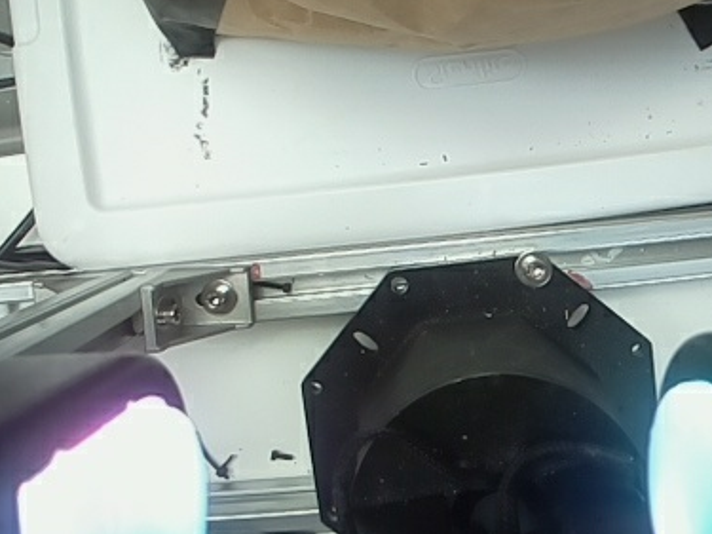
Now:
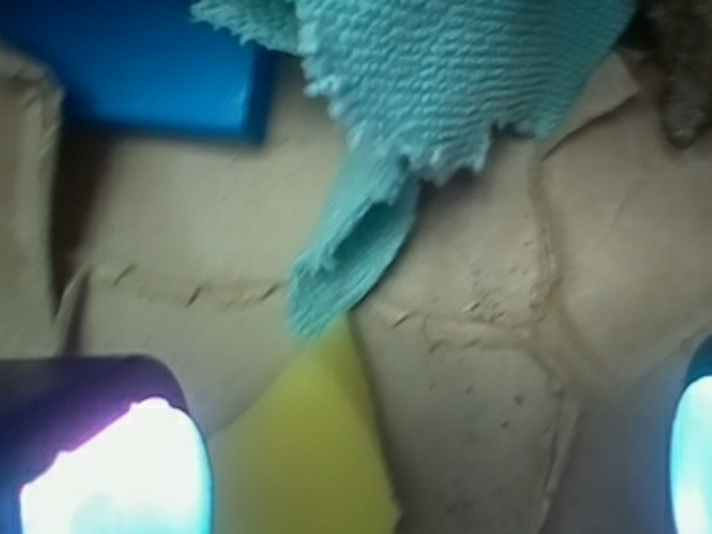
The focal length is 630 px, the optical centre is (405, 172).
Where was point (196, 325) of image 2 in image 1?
out of view
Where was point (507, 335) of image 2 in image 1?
out of view
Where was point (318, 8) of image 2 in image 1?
out of view
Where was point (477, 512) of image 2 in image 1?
out of view
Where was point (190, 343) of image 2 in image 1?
out of view
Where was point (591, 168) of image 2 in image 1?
out of view
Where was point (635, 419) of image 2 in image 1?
out of view
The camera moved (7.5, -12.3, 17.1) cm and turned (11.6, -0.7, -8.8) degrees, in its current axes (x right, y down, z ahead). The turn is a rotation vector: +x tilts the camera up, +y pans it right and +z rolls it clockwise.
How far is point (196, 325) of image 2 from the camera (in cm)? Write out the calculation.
Match in image 1: out of view, so can't triangulate
Depth by eye ≈ 12.8 cm
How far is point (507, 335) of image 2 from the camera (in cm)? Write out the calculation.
Match in image 1: out of view, so can't triangulate
Depth by eye ≈ 12.6 cm
